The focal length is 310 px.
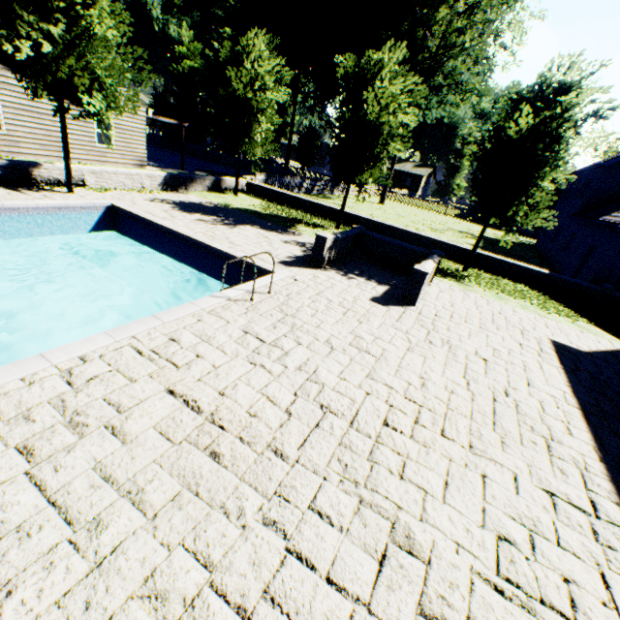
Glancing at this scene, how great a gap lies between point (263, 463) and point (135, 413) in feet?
5.39

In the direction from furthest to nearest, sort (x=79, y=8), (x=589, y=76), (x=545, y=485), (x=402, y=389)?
1. (x=589, y=76)
2. (x=79, y=8)
3. (x=402, y=389)
4. (x=545, y=485)

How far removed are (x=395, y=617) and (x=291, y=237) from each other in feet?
38.3

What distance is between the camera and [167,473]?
3.14m

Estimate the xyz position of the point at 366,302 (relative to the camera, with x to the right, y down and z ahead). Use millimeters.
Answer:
(1522, -195, 8328)

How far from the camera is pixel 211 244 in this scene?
9.65 m

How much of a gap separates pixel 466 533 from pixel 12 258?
13112mm

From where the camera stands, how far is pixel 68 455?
3.08 metres

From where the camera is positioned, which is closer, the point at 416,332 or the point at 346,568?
the point at 346,568

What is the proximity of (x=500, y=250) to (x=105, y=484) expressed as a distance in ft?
87.1

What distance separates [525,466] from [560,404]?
245 cm

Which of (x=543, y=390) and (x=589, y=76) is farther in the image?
(x=589, y=76)

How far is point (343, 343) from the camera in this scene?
6180 mm

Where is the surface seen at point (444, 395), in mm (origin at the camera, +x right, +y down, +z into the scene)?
(2320, 1482, 5359)

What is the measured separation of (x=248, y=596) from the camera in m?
2.43

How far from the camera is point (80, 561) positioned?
2.40 metres

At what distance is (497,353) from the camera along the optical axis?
7.33 metres

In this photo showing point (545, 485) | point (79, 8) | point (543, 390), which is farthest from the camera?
point (79, 8)

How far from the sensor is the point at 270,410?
4.20 m

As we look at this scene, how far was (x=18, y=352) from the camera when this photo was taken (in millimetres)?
7059

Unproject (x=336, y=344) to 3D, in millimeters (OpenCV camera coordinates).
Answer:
(523, 676, 6090)

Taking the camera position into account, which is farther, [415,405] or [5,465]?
[415,405]

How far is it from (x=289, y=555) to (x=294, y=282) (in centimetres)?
647
